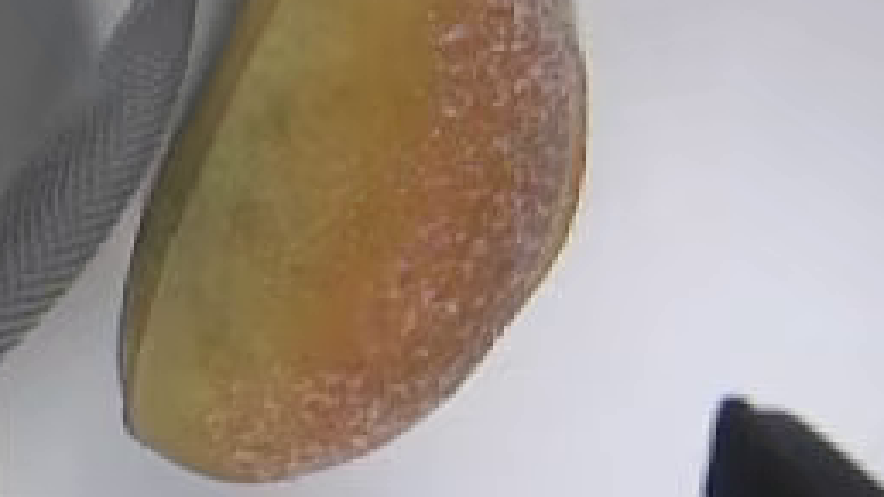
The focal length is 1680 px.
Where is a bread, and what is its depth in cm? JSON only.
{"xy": [364, 200], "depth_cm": 25.0}
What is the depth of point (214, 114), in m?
0.265
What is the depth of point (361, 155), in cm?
25.0
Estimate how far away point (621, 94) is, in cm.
30.5
